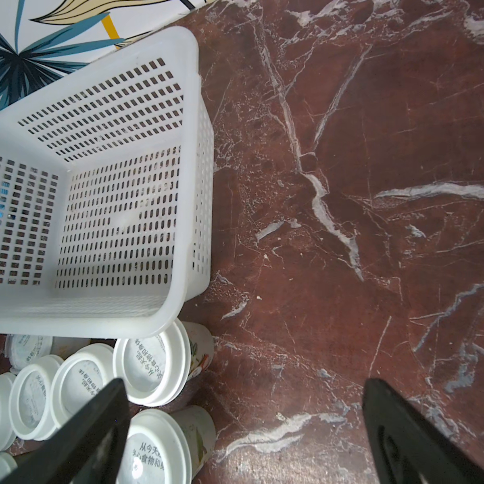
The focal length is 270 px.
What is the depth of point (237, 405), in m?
0.264
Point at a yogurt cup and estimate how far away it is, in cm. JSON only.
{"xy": [157, 361], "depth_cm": 23.3}
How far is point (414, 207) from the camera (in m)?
0.240
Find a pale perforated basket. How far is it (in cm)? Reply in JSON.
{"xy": [79, 254], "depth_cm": 39.1}
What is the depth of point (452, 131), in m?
0.241
